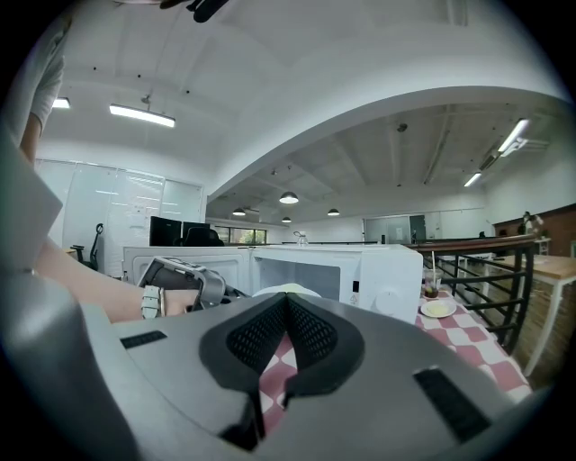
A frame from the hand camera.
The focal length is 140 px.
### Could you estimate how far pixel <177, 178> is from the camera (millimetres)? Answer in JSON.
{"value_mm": 2513}

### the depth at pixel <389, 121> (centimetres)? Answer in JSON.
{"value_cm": 203.7}

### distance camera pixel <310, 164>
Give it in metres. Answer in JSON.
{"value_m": 4.046}

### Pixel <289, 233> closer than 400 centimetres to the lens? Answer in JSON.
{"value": false}

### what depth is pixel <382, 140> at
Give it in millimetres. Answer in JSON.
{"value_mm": 2673}

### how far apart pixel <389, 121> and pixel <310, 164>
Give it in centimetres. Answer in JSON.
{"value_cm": 248.4}

